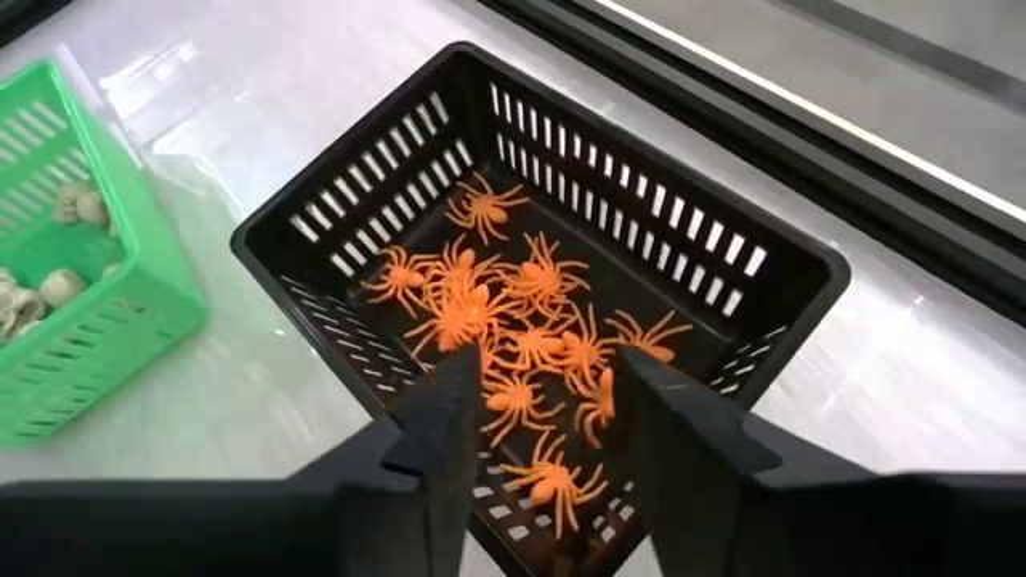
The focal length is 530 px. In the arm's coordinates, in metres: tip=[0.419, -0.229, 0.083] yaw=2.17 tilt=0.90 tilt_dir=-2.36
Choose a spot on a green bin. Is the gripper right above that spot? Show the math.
Green bin: at (80, 347)
Where the gripper would land: (591, 453)
Gap right in the image ≈ -0.179 m
Gap up in the image ≈ 0.035 m
Image right, in the arm's axes = (cos(yaw), sin(yaw)) = (cos(2.17), sin(2.17)) = (-0.564, 0.826)
Image up, in the arm's axes = (-sin(yaw), cos(yaw)) = (-0.826, -0.564)
Move = gap right × image right + gap up × image up = -0.179 × (-0.564, 0.826) + 0.035 × (-0.826, -0.564) = (0.072, -0.168) m
Goal = tip + move = (0.419, -0.229) + (0.072, -0.168) = (0.491, -0.397) m
Length of the move = √(0.072² + (-0.168)²) = 0.183 m
Lined up (within 0.02 m)? 0.183 ≥ 0.02, so no
